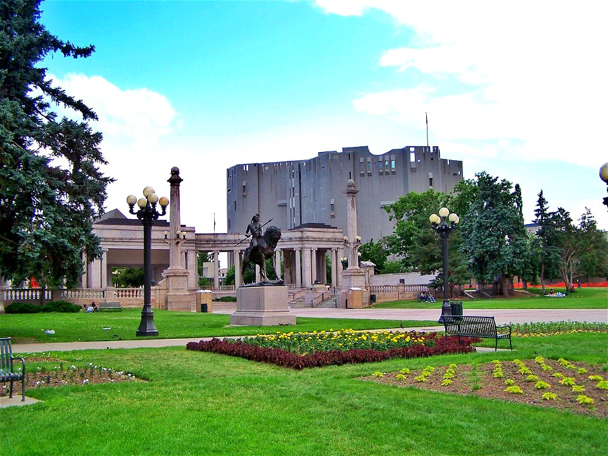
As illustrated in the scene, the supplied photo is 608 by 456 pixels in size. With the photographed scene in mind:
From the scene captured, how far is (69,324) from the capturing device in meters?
31.2

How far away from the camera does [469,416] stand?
882 centimetres

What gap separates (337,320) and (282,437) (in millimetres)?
23921

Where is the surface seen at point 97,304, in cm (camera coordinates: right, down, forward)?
(-1832, 676, 5478)

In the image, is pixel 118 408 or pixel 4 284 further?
pixel 4 284

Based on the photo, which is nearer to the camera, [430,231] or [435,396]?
[435,396]

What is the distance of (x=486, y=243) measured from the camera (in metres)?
65.5

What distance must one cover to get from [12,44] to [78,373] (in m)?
13.9

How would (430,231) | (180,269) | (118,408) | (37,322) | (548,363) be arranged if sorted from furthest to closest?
(430,231) > (180,269) > (37,322) > (548,363) > (118,408)

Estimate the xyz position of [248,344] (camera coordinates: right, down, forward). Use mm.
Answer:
(-1550, 3269, 17297)

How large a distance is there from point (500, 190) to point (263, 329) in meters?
48.4

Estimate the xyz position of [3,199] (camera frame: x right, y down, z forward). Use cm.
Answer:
(-1056, -99, 2172)

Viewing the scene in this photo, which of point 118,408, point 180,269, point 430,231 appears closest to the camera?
point 118,408

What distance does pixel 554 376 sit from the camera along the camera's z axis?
1159 centimetres

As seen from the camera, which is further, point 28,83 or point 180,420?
point 28,83

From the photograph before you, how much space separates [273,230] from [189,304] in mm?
30008

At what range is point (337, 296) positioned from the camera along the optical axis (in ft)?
216

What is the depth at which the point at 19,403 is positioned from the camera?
1032cm

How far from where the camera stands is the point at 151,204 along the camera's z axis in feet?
77.8

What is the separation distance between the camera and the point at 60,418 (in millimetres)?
9094

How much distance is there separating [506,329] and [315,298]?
48000 millimetres

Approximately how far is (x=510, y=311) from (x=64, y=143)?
2802 centimetres

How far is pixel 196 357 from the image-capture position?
16156mm
